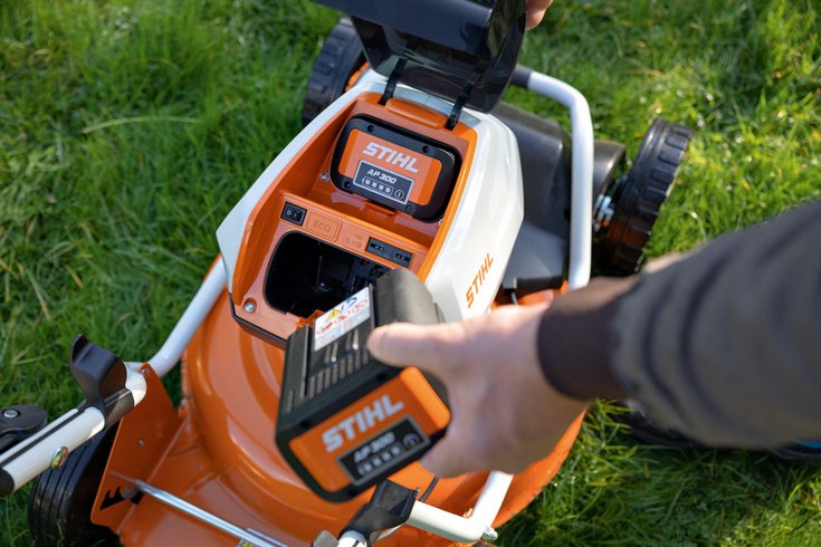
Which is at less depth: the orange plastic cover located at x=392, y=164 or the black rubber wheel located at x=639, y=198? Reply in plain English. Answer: the orange plastic cover
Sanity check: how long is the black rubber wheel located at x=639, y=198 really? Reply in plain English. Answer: Roughly 0.18 metres.
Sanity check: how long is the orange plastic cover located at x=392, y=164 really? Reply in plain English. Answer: I'd say 0.09 metres.
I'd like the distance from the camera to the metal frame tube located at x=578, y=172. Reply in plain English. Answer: 1.35 metres, roughly.
